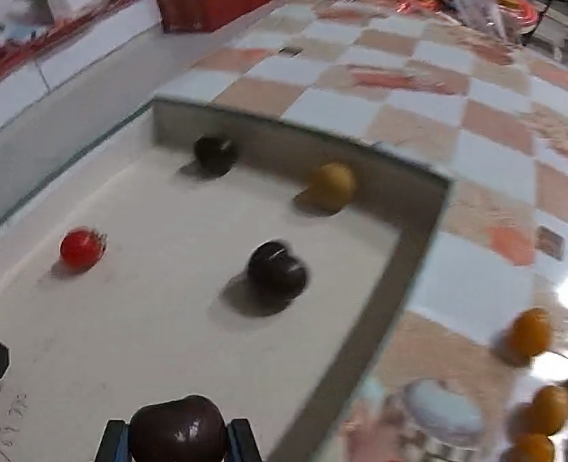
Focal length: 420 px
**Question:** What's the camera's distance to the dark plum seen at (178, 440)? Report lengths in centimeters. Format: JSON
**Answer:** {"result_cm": 9.8}

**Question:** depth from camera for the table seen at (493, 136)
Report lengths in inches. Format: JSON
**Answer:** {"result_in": 12.1}

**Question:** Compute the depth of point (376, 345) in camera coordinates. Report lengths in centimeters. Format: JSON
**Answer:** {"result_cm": 17.7}

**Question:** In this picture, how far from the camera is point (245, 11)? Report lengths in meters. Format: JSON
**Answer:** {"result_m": 2.317}

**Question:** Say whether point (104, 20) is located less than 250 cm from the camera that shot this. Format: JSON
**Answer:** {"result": true}

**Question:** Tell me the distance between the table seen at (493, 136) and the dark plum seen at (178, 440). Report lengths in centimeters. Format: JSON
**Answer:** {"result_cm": 32.2}

